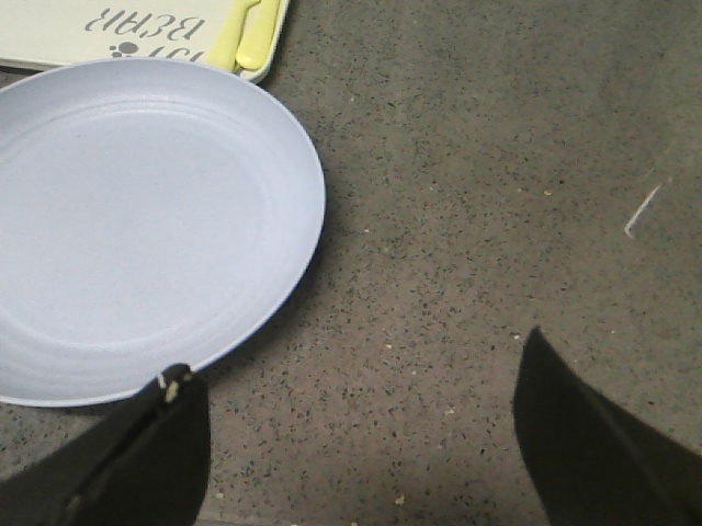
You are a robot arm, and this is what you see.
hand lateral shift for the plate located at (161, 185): left: 0.118 meters
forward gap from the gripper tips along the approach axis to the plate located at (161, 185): 0.224 meters
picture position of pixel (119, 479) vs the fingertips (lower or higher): lower
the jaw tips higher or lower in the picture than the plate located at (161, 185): lower
